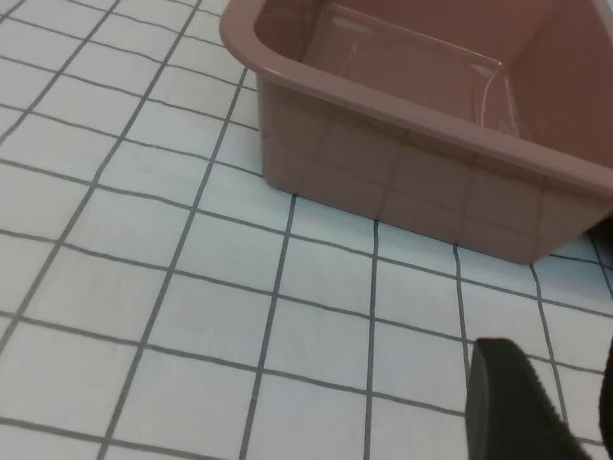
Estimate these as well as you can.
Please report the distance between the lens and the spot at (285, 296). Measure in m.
Approx. 0.271 meters
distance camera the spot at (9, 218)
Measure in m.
Approx. 0.265 meters
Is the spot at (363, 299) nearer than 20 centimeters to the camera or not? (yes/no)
No
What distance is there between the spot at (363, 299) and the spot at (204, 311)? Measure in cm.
Approx. 7.8 centimeters
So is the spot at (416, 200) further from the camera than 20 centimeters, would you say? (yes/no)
Yes
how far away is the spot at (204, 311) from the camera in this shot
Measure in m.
Approx. 0.255 meters
